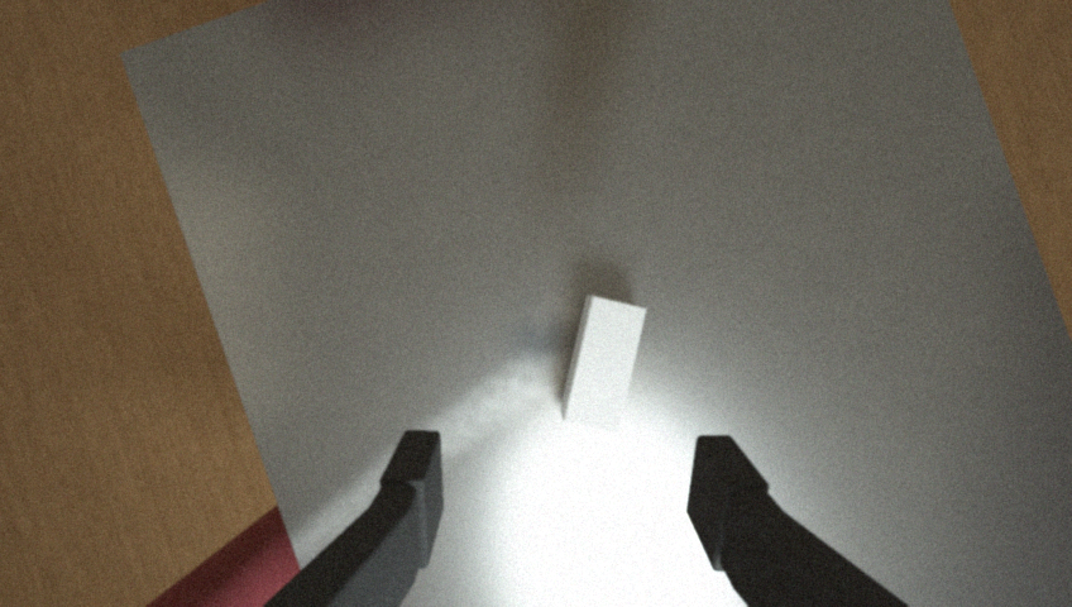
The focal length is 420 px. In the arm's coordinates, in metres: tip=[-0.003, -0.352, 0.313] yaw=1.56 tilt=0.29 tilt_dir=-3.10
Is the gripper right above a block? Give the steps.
Block: at (602, 363)
Going straight down, the gripper lands at: (543, 349)
Offset right in the picture ≈ 0.047 m
Offset up in the picture ≈ -0.005 m
Picture right, in the arm's axes = (cos(yaw), sin(yaw)) = (cos(1.56), sin(1.56)) = (0.011, 1.000)
Picture up, in the arm's axes = (-sin(yaw), cos(yaw)) = (-1.000, 0.011)
Move = offset right * picture right + offset up * picture up = 0.047 * (0.011, 1.000) + (-0.005) * (-1.000, 0.011) = (0.006, 0.047) m
New position = tip + move = (-0.003, -0.352) + (0.006, 0.047) = (0.003, -0.305) m
Length of the move = sqrt(0.006^2 + 0.047^2) = 0.047 m
Lined up (within 0.02 m)? 0.047 >= 0.02, so no
